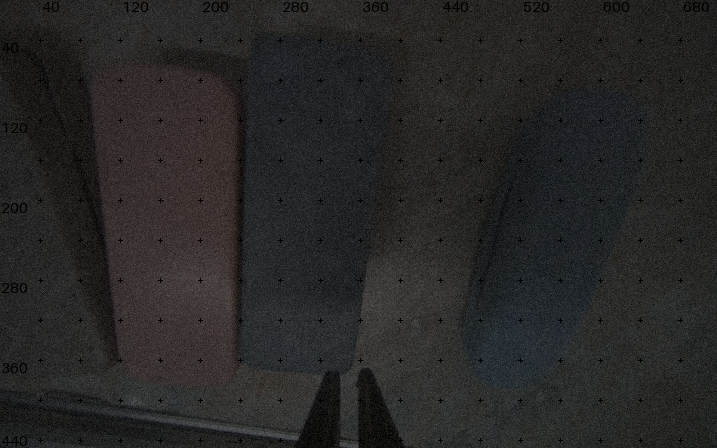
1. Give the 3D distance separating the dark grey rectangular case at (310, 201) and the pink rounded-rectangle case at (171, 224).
~7 centimeters
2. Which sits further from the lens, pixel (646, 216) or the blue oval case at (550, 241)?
pixel (646, 216)
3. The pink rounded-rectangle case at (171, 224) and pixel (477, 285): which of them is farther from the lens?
pixel (477, 285)
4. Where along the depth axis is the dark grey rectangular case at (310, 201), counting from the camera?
~13 centimeters
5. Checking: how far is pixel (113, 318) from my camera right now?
~15 centimeters
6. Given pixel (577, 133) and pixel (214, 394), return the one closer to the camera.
pixel (577, 133)
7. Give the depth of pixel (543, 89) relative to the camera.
~15 centimeters
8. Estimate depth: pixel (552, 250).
~13 centimeters
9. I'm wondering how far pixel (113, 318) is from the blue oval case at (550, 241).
~25 centimeters
